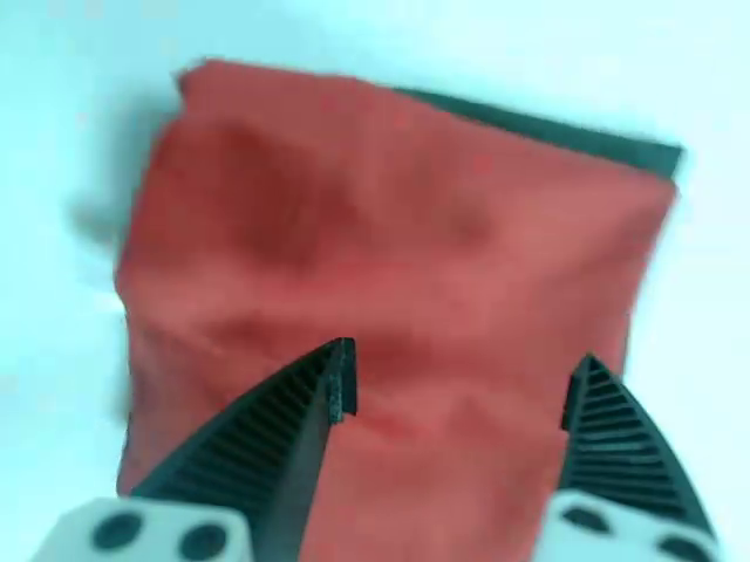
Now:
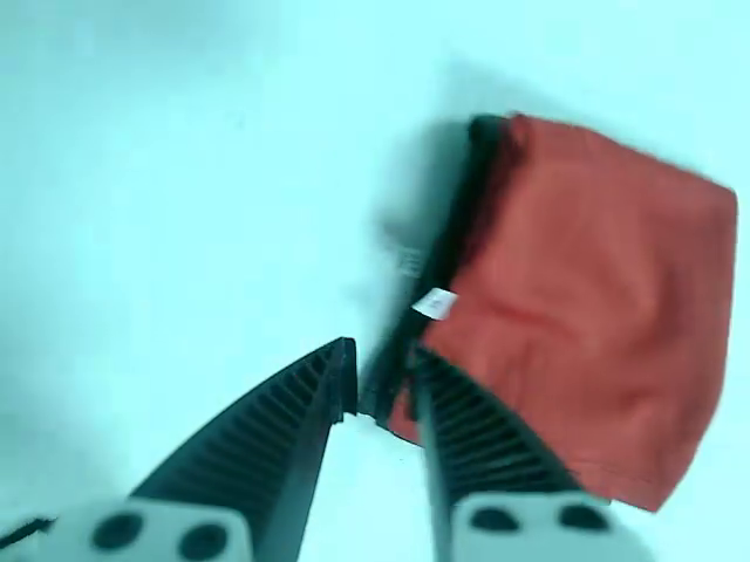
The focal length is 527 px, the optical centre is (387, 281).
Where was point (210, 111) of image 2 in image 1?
out of view
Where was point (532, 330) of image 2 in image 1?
hidden
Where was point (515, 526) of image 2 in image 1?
on the gripper
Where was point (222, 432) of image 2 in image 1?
on the gripper
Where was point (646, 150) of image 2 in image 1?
[522, 97]
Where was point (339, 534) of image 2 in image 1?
out of view
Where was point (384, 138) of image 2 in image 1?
[89, 136]
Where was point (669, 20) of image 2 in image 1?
out of view
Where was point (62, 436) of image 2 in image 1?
out of view
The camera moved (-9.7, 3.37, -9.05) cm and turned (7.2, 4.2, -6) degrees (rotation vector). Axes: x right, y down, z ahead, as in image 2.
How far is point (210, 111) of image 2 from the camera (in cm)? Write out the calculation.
In image 1: out of view, so can't triangulate
Depth ≈ 23.4 cm
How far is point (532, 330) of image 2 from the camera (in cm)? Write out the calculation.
In image 1: hidden, so can't triangulate
Depth ≈ 24.2 cm
